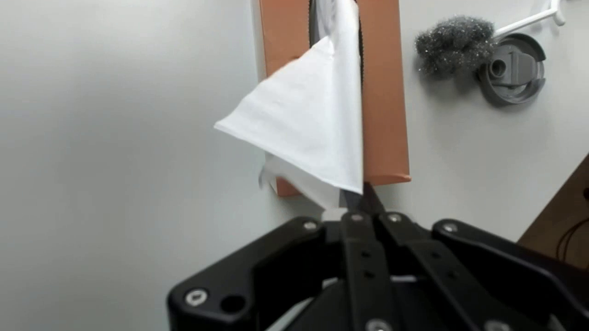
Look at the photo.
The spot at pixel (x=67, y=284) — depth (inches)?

14.4 in

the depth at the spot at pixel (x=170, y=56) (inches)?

14.6 in

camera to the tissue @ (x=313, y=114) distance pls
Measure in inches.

7.0 in

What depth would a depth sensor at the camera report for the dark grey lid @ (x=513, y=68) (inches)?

16.3 in

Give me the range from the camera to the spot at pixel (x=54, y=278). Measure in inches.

14.3 in

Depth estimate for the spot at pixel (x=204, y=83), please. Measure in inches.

14.8 in

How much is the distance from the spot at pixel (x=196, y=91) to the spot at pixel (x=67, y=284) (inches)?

9.9 in

